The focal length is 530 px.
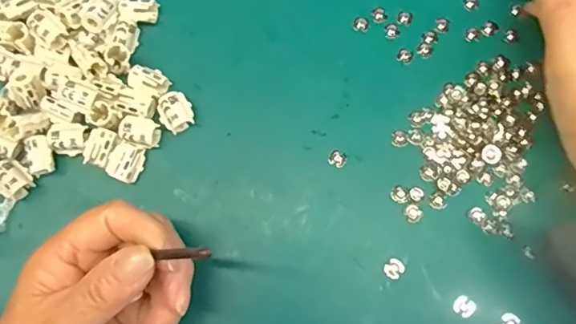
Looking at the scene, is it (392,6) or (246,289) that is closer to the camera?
(246,289)

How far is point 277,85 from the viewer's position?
33.6cm

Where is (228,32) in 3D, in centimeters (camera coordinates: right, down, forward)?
(-3.9, -8.4, 34.4)

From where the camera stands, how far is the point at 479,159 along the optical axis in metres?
0.324

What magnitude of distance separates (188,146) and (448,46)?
0.177 metres

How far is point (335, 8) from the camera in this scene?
34.8 cm

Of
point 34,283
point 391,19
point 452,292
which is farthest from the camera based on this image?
point 391,19

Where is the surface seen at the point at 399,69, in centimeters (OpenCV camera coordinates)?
(7.1, -5.9, 33.9)

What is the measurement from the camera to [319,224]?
12.61 inches

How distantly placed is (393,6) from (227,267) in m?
0.197

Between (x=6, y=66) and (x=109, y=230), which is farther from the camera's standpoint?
(x=6, y=66)

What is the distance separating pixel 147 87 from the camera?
0.322 m

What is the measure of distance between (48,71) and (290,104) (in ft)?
0.487

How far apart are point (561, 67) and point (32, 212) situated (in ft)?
1.014

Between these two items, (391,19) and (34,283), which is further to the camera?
(391,19)

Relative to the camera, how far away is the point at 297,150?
1.077ft

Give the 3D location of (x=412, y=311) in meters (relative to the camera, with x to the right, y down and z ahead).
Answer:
(0.072, 0.087, 0.309)

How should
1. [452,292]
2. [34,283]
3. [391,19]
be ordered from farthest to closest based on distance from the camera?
[391,19], [452,292], [34,283]

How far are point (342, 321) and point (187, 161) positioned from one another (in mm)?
133

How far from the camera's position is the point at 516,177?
32.4cm

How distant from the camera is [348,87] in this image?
33.7 centimetres

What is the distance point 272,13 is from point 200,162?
109 millimetres

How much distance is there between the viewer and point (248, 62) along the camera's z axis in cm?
33.8
